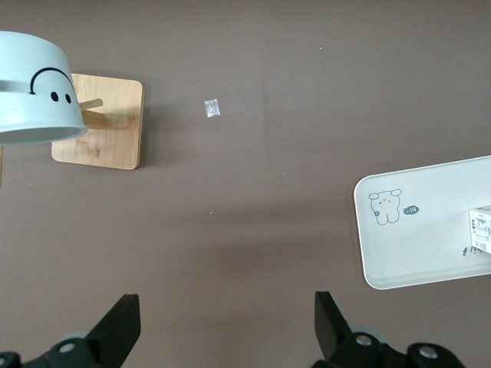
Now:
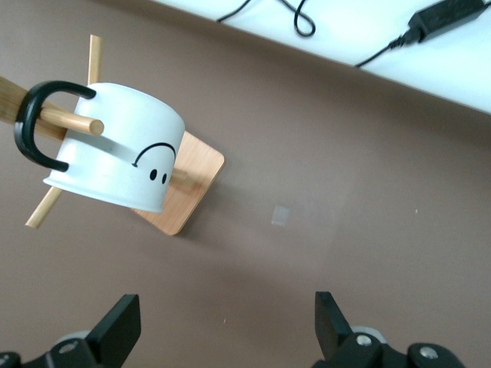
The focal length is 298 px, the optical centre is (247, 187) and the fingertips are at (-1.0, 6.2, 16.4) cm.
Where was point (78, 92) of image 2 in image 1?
out of view
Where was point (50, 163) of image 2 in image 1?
out of view
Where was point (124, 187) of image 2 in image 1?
[34, 113]
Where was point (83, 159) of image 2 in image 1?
out of view
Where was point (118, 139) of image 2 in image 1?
[4, 77]
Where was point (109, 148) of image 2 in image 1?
[2, 87]
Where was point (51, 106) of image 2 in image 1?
out of view
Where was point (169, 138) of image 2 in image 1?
[50, 62]
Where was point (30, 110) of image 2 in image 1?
out of view
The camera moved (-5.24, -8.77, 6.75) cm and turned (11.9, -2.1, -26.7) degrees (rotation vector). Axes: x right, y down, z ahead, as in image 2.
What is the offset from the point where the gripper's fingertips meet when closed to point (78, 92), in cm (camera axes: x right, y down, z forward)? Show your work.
Match in image 1: out of view, so can't triangulate
Estimated depth ≈ 20.7 cm
Right of the camera ≈ -11.9 cm
Down from the camera ≈ -6.7 cm
From the fingertips = (right, down, depth) - fingertips = (-11.9, -6.7, 20.7) - (-1.0, 6.2, 16.4) = (-10.9, -12.9, 4.3) cm
Between the fingers? no
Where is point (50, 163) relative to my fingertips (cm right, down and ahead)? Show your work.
Match in image 1: out of view, so can't triangulate
Estimated depth ≈ 20.0 cm
Right of the camera ≈ -13.4 cm
Down from the camera ≈ -1.6 cm
From the fingertips = (right, down, depth) - fingertips = (-13.4, -1.6, 20.0) - (-1.0, 6.2, 16.4) = (-12.4, -7.8, 3.6) cm
Between the fingers? no
